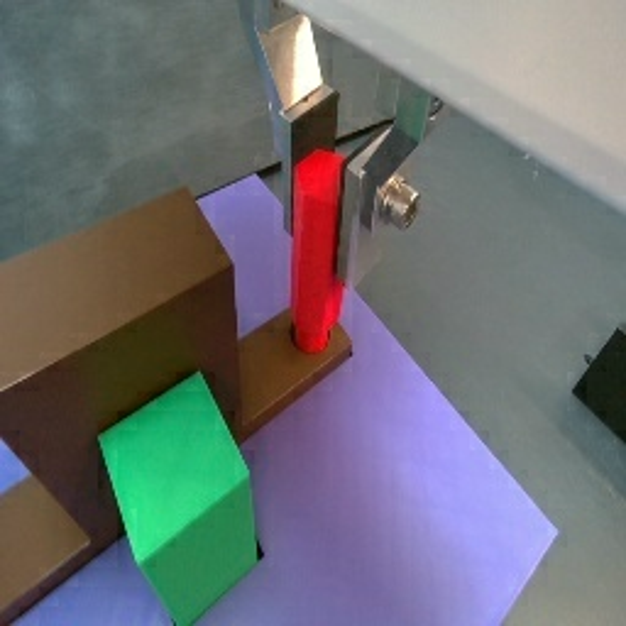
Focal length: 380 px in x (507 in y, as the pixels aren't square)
Please report how much more distance separates the camera from the surface at (135, 150) than from the surface at (187, 497).
[A] 75 cm [B] 11 cm [C] 40 cm [D] 21 cm
D
Order the surface at (138, 140) and the surface at (429, 534) by distance to the camera: which is closest?
[A] the surface at (429, 534) [B] the surface at (138, 140)
A
The surface at (165, 443) is how far from the camera?
[A] 6 cm [B] 10 cm
B
Determine whether the surface at (270, 566) or the surface at (526, 199) is closer to the camera.
[A] the surface at (270, 566) [B] the surface at (526, 199)
A
Any idea how far the surface at (429, 534) is from the surface at (135, 150)?
[A] 52 cm [B] 10 cm [C] 17 cm [D] 30 cm
D
